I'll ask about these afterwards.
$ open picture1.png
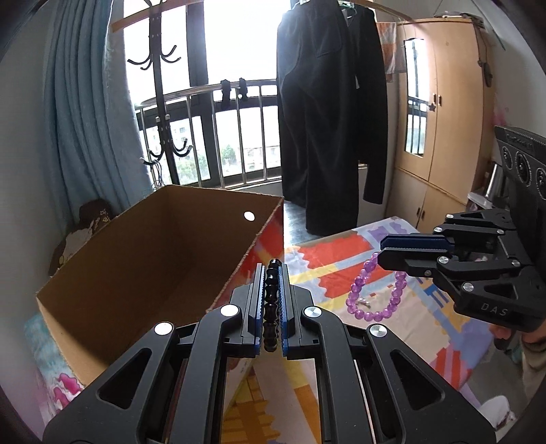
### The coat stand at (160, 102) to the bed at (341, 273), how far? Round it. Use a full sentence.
Between the coat stand at (160, 102) and the bed at (341, 273), the distance is 75 cm.

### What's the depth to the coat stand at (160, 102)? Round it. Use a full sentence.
The distance from the camera to the coat stand at (160, 102) is 57 cm.

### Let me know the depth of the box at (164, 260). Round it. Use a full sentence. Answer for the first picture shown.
The box at (164, 260) appears at a camera distance of 37 cm.

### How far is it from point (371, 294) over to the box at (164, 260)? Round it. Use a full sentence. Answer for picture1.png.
The direct distance between point (371, 294) and the box at (164, 260) works out to 42 cm.

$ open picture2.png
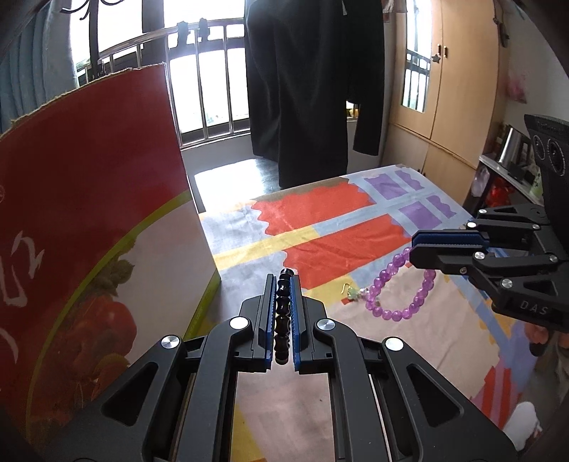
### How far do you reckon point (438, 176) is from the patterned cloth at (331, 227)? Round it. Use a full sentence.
The patterned cloth at (331, 227) lies at a distance from point (438, 176) of about 119 cm.

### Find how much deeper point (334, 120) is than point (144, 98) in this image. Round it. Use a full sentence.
The range offset of point (334, 120) beyond point (144, 98) is 47 cm.

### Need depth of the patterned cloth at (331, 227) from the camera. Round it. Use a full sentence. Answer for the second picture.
The distance from the camera to the patterned cloth at (331, 227) is 29 cm.

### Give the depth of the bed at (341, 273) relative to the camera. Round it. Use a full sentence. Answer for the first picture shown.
Looking through the camera, the bed at (341, 273) is about 43 cm away.

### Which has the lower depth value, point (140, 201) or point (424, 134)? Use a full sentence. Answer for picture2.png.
Weighing point (140, 201) against point (424, 134) for camera distance, the nearer is point (140, 201).

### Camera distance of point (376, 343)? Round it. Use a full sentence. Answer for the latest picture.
The distance between the lens and point (376, 343) is 7 cm.

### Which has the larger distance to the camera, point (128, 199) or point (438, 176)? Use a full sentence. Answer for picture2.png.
From the camera's viewpoint, the farther of point (128, 199) and point (438, 176) is point (438, 176).

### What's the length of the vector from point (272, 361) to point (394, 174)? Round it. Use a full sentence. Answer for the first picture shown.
Point (272, 361) and point (394, 174) are 163 cm apart.

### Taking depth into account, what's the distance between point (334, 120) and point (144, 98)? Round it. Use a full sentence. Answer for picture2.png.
The vector from point (334, 120) to point (144, 98) has a length of 58 cm.

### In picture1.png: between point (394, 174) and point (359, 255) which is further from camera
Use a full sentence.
Given point (394, 174) and point (359, 255), the farther one from the lens is point (394, 174).

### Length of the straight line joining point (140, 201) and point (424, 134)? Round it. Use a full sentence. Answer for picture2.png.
Going straight from point (140, 201) to point (424, 134) covers 142 cm.

